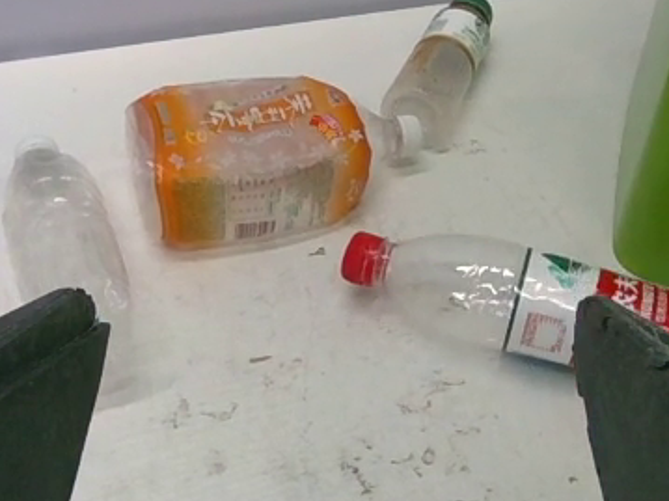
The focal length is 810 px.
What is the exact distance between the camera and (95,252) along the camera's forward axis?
1.519 feet

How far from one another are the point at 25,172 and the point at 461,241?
272mm

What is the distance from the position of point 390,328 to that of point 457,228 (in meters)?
0.101

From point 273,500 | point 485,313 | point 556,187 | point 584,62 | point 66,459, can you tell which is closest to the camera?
point 66,459

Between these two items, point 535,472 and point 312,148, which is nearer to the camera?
point 535,472

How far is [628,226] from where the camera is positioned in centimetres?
51.5

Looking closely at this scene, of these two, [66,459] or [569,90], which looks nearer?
[66,459]

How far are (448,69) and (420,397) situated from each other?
0.890ft

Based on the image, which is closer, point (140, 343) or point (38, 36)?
point (140, 343)

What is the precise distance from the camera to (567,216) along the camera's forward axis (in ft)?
1.847

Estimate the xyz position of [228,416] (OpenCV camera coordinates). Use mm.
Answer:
(-58, 90, 448)

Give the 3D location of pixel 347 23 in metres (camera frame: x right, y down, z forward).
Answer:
(0.012, -0.208, 0.729)

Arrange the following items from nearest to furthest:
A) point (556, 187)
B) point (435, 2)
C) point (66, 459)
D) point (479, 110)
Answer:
point (66, 459)
point (556, 187)
point (479, 110)
point (435, 2)

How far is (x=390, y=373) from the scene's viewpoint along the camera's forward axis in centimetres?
46.9

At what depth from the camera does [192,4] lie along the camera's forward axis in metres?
0.697

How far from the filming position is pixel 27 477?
12.0 centimetres

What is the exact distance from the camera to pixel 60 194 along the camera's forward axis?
18.74 inches

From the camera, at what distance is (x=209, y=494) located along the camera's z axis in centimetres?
41.8

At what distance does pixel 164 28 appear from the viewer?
70.7 cm

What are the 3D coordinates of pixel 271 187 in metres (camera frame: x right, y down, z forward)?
(-0.038, -0.039, 0.498)

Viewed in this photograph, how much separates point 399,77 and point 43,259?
0.296 m

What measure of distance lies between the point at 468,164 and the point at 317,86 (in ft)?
0.433

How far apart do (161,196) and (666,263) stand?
12.52 inches
